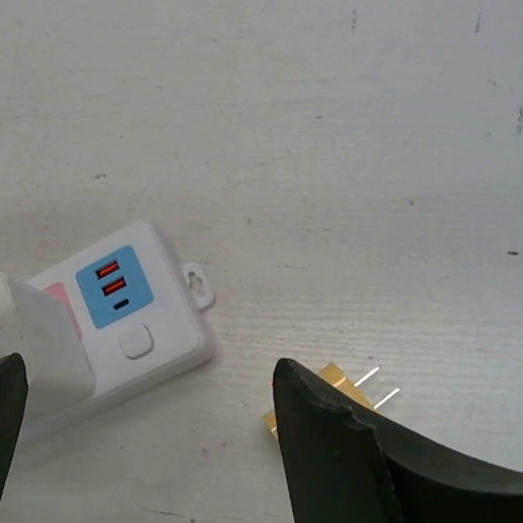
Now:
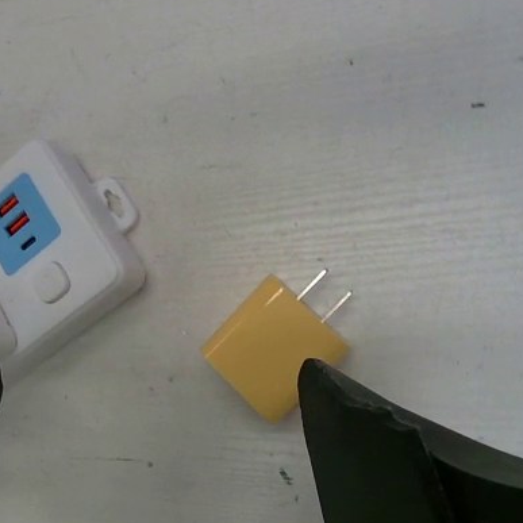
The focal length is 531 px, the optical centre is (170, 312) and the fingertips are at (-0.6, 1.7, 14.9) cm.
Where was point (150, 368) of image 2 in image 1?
[206, 431]
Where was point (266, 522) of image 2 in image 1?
out of view
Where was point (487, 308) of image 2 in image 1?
[511, 420]
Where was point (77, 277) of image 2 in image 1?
[161, 341]
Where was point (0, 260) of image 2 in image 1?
[92, 314]
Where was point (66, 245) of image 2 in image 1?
[156, 311]
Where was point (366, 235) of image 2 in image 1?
[413, 344]
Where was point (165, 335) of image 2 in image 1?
[224, 404]
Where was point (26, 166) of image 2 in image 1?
[131, 240]
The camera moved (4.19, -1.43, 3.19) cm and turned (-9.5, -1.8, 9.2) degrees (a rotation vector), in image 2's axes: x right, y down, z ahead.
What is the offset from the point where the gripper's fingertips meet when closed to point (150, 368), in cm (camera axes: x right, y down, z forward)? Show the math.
Match in image 1: (206, 431)
Lens distortion: small
With the camera's turn undone = (206, 431) rotated by (9.5, 1.8, -9.2) degrees = (233, 333)
Shift in x = 233 - 150 = 83 px
Pixels from centre = 233 - 170 = 63 px
Depth = (focal length × move right - pixels from centre × move ahead) / shift = (531 × 4.19 - 63 × 3.19) / 83 = (2224.89 - 200.97) / 83 = 2023.92 / 83 = 24.4 cm
Right of the camera = (x - centre x) × depth / focal length = (150 - 170) × 24.4 / 531 = -0.9 cm
Down from the camera = (y - centre y) × depth / focal length = (368 - 312) × 24.4 / 531 = 2.6 cm
From the fingertips = (right, down, depth) - fingertips = (-0.9, 2.6, 24.4) - (-0.6, 1.7, 14.9) = (-0.3, 0.9, 9.5) cm
If I closed now, would that point be between the fingertips? no
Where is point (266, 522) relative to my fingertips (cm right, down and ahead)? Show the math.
Match in image 1: out of view, so can't triangulate
Depth ≈ 22.8 cm
Right of the camera = (x - centre x) × depth / focal length = (266 - 170) × 22.8 / 531 = 4.1 cm
Down from the camera = (y - centre y) × depth / focal length = (522 - 312) × 22.8 / 531 = 9.0 cm
From the fingertips = (right, down, depth) - fingertips = (4.1, 9.0, 22.8) - (-0.6, 1.7, 14.9) = (4.7, 7.3, 7.9) cm
If I closed now, would that point be between the fingertips? no
